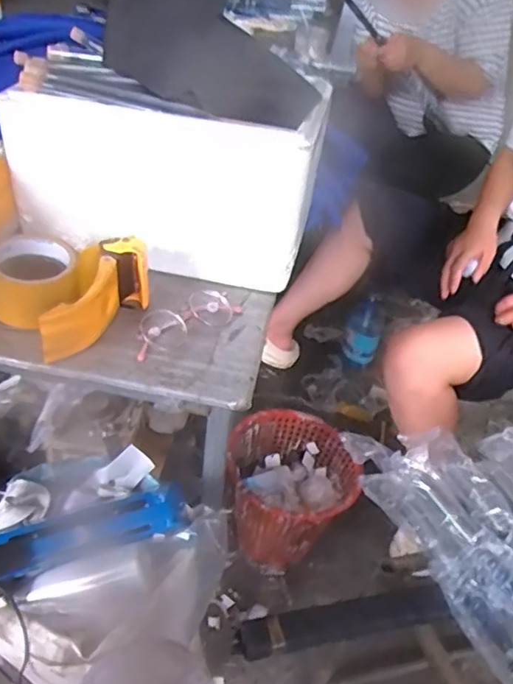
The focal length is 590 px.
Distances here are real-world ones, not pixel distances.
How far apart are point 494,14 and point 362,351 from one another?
91.7cm

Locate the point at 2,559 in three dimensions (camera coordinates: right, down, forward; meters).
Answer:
(-0.326, 0.281, 0.706)

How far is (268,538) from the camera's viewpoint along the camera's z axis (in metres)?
1.202

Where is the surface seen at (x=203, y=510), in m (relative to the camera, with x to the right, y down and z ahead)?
(-0.085, 0.271, 0.914)

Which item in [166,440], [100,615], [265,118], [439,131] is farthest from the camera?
[439,131]

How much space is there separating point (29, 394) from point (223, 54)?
85.6 centimetres

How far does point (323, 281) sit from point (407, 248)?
19.4cm

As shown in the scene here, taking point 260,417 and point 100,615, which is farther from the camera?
point 260,417

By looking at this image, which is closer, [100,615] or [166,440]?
[100,615]

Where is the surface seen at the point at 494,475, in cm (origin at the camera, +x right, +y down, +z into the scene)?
(32.3, 18.5, 82.2)

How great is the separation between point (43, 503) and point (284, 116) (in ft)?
2.168

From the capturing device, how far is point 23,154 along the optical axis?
673 mm

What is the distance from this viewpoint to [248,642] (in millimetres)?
644

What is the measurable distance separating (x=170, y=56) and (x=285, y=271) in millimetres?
261

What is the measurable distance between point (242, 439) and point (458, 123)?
1.084 meters

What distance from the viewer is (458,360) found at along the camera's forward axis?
41.08 inches

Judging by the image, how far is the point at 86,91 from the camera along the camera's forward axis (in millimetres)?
626

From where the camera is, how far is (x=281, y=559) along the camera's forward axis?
1.257 metres

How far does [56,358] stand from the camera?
21.92 inches

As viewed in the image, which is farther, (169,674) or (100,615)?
(100,615)

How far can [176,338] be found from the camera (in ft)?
1.986

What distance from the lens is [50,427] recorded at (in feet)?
3.898

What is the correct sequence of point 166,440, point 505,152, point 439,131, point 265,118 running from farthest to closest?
1. point 439,131
2. point 166,440
3. point 505,152
4. point 265,118
